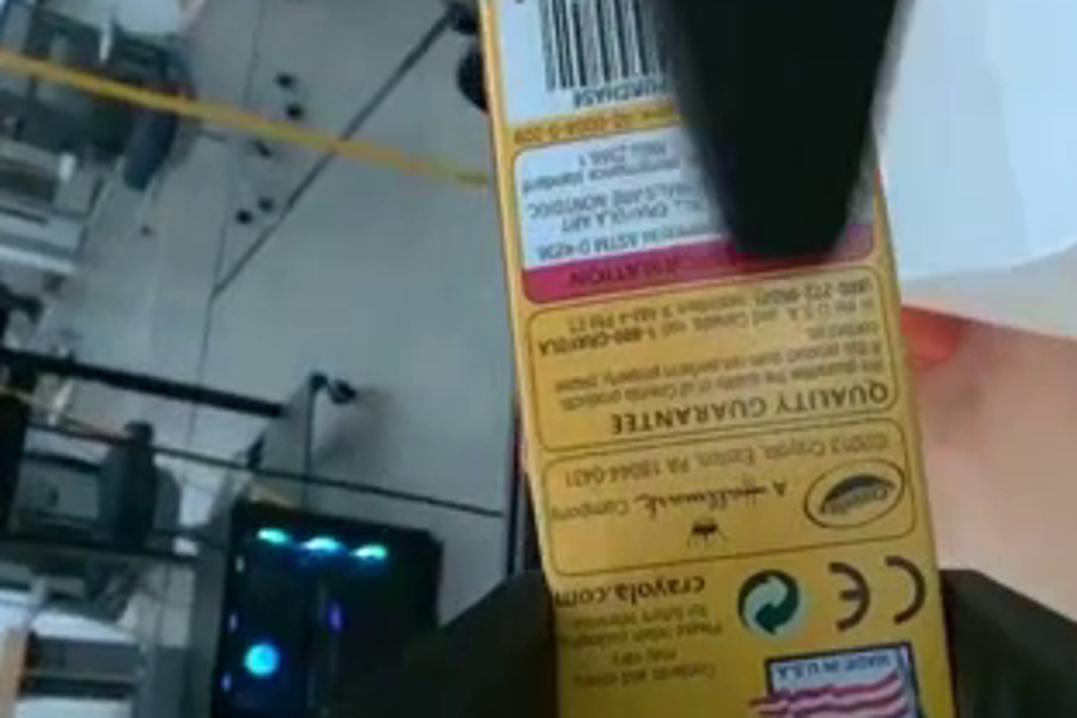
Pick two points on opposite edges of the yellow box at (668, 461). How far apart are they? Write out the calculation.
Actual size: about 3.5 cm
Opposite edges: (528, 476), (916, 435)
Size in pixels = sqrt((916 - 528)^2 + (476 - 435)^2) = 390 px
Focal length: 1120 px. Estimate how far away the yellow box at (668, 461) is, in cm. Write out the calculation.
Depth = focal length * actual size / size in pixels = 1120 * 3.5 / 390 = 10.1 cm
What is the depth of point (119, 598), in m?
3.057
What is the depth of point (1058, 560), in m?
0.259
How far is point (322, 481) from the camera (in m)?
3.087
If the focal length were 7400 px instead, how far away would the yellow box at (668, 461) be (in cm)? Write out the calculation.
Depth = focal length * actual size / size in pixels = 7400 * 3.5 / 390 = 66.4 cm
